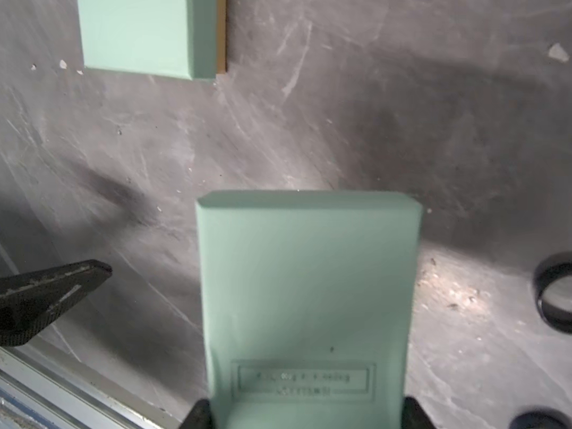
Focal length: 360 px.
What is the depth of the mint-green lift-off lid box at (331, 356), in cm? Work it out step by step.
Physical size ≈ 5.0 cm
Endpoints: (205, 355), (406, 357)
Apparent size = √((406 - 205)² + (357 - 355)²) = 201 px
Distance from the camera = focal length × physical size / apparent size = 360 × 5.0 / 201 = 9.0 cm
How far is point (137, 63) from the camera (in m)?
0.13
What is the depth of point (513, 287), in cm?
13.4
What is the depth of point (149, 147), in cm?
17.6
